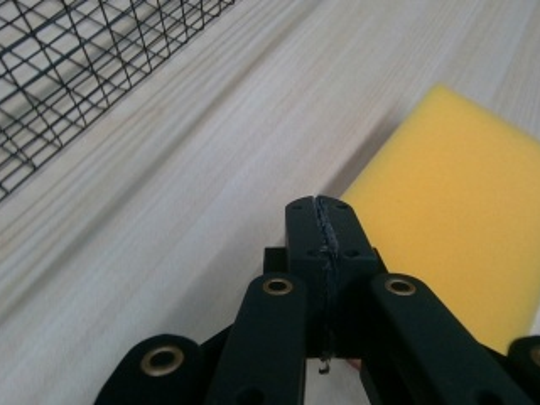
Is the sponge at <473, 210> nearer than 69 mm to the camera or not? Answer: No
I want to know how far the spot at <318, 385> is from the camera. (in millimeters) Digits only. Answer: 110
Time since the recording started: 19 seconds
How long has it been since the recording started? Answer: It has been 19 seconds since the recording started.
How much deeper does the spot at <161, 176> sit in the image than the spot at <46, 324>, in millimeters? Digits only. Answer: 27
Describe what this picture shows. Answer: A black robot gripper is over a pale wood-grain surface, with a yellow sponge-like block on the right and part of a black wire mesh object at the upper left.
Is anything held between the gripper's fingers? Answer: No, nothing
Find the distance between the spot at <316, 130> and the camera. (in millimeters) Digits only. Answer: 172
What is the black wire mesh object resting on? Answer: A pale wood-grain surface
